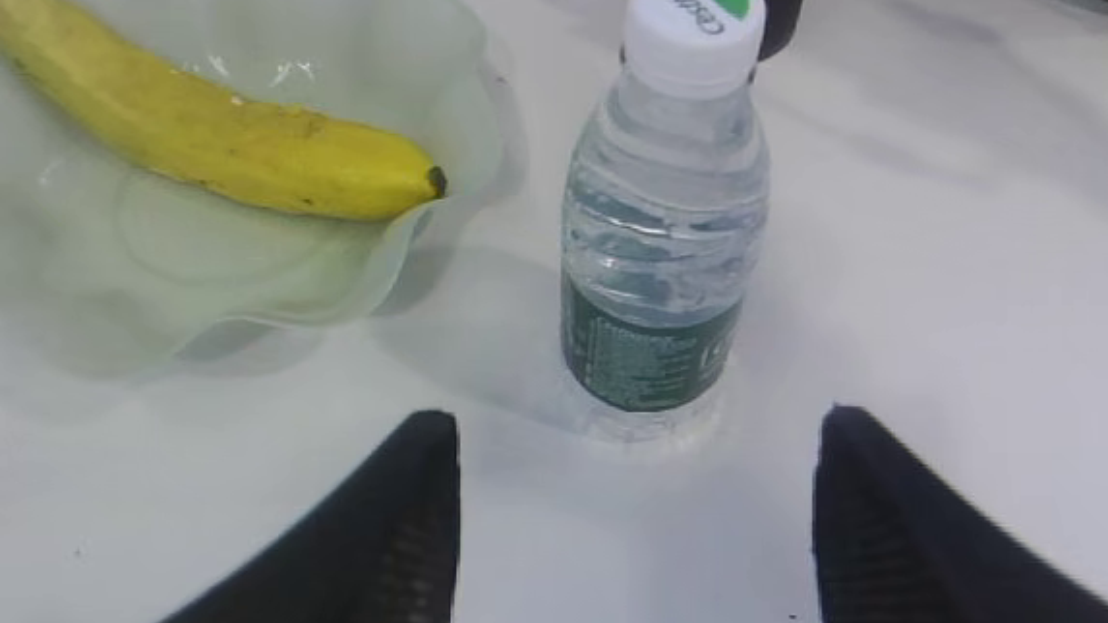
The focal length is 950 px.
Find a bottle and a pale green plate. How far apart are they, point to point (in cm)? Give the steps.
Bottle: pixel (668, 175), depth ≈ 23.7 cm
Pale green plate: pixel (122, 258), depth ≈ 36.8 cm
Offset in the image plane ≈ 20.4 cm
Depth offset = 36.8 - 23.7 = 13.1 cm
Straight-line distance = √(offset in the image plane² + depth offset²) = √(20.4² + 13.1²) = 24.2 cm
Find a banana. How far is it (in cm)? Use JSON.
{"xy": [291, 159], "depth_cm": 35.4}
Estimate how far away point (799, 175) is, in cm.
41.9
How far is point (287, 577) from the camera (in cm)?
8.1
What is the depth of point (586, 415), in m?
0.332
